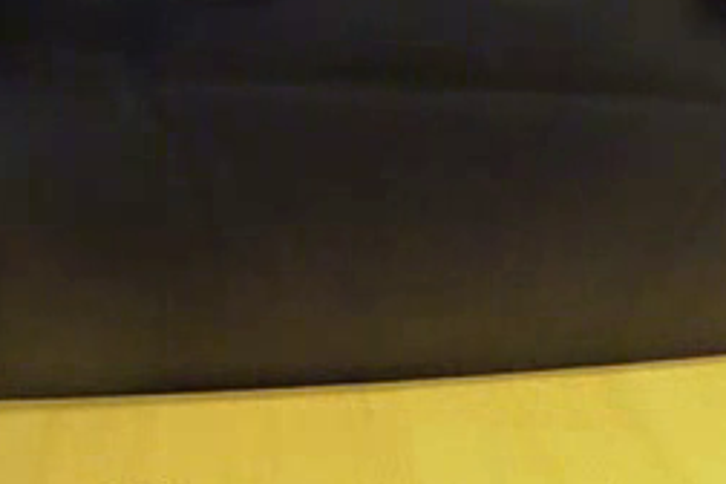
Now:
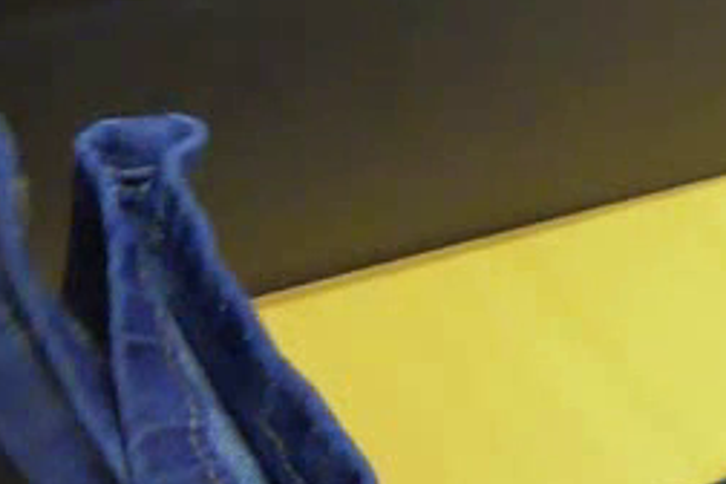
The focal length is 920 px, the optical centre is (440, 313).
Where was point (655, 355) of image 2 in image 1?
out of view
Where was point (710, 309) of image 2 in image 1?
out of view
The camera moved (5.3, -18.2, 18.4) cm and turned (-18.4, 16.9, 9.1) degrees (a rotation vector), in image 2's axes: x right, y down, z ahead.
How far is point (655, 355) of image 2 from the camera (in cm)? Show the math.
Same point in image 1: out of view, so can't triangulate
Estimated depth ~ 48.3 cm
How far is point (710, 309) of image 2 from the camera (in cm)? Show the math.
Same point in image 1: out of view, so can't triangulate
Estimated depth ~ 50.8 cm
